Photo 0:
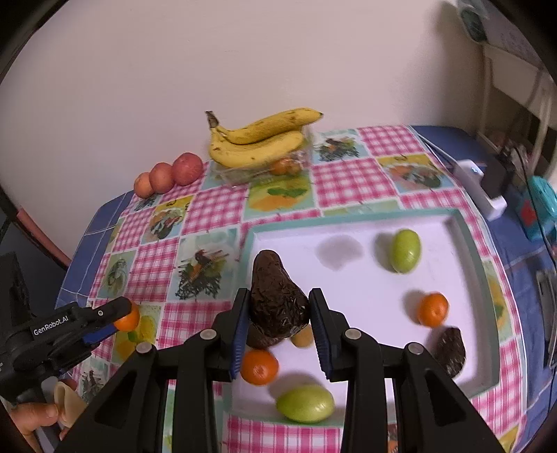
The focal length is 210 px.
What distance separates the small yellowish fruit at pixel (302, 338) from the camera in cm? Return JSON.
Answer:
{"result_cm": 19.1}
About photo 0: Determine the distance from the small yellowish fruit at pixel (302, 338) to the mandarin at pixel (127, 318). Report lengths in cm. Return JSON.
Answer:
{"result_cm": 17.7}
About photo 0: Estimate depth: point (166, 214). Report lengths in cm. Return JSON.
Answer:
{"result_cm": 41.1}
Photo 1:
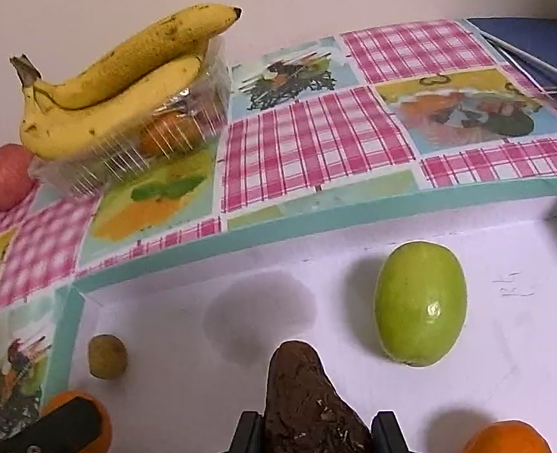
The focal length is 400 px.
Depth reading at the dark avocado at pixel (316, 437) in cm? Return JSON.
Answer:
{"result_cm": 9.0}
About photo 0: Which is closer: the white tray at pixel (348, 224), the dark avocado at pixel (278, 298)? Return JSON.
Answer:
{"result": "dark avocado"}
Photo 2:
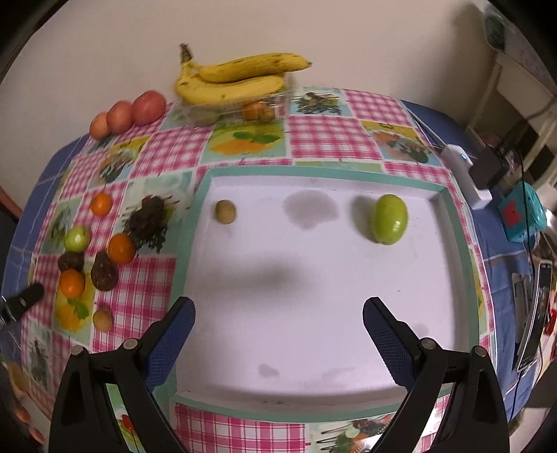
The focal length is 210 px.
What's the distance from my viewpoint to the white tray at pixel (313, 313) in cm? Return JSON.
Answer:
{"result_cm": 17.5}
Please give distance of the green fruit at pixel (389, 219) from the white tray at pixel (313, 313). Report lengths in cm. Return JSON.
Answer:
{"result_cm": 10.9}
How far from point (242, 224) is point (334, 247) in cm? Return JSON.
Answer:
{"result_cm": 9.4}
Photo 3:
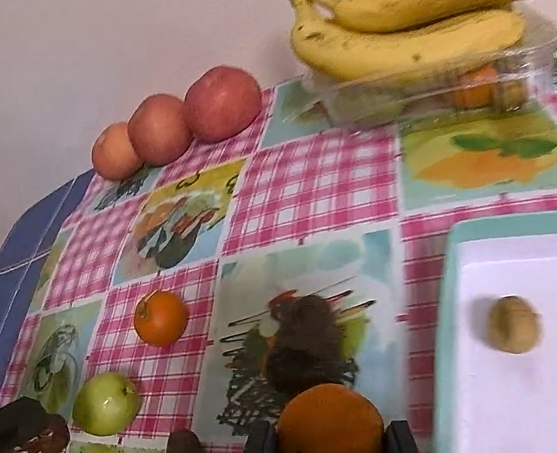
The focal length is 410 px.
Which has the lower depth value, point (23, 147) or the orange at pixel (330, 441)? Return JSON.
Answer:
{"result": "orange at pixel (330, 441)"}
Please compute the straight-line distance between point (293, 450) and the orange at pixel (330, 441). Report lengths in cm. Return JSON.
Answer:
{"result_cm": 1.2}
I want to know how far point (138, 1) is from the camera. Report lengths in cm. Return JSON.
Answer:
{"result_cm": 39.9}
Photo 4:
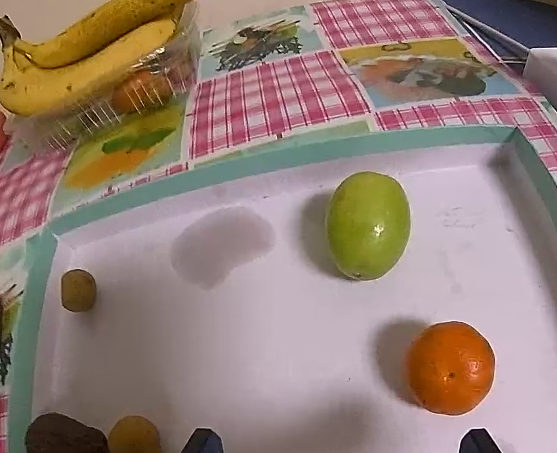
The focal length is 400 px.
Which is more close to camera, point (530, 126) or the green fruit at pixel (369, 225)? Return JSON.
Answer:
{"result": "green fruit at pixel (369, 225)"}
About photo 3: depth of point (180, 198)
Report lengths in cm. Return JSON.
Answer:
{"result_cm": 36.1}
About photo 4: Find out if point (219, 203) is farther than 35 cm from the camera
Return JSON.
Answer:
{"result": false}
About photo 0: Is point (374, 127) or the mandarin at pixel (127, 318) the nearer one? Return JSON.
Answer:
{"result": "mandarin at pixel (127, 318)"}
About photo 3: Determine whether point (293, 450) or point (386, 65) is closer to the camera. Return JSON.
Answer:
{"result": "point (293, 450)"}
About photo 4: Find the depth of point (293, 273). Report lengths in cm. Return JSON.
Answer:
{"result_cm": 19.7}
